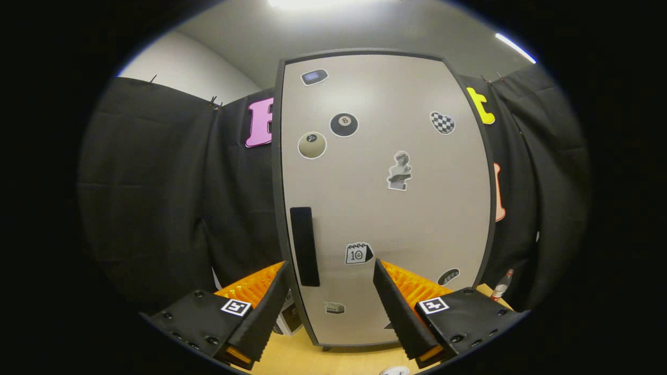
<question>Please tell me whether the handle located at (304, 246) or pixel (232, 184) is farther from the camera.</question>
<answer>pixel (232, 184)</answer>
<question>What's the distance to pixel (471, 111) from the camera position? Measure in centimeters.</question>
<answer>21.7</answer>
